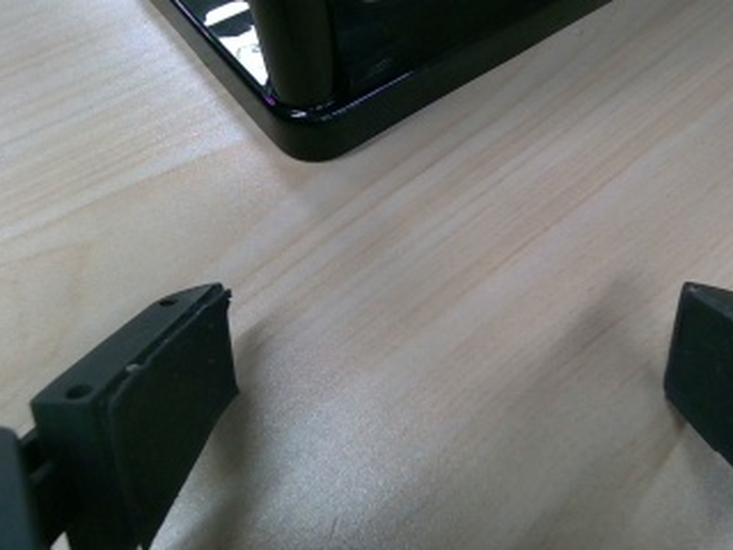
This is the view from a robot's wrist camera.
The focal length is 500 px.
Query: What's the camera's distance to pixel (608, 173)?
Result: About 0.120 meters
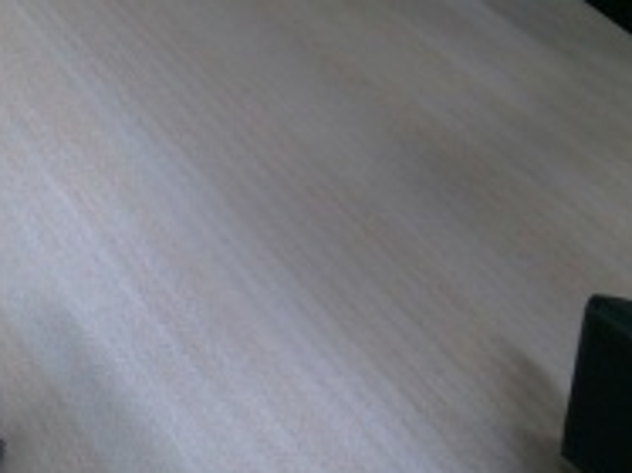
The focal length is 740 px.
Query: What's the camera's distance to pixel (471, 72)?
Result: About 0.143 meters
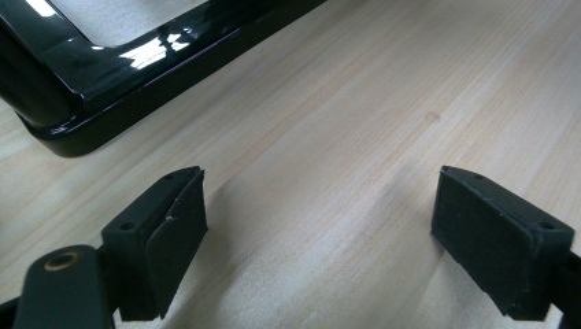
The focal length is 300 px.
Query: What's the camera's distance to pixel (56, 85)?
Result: About 0.099 meters
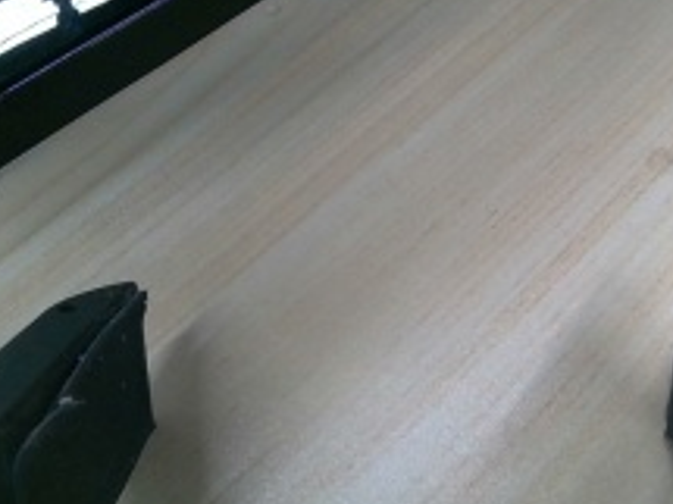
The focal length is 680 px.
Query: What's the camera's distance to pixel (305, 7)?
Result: About 0.147 meters
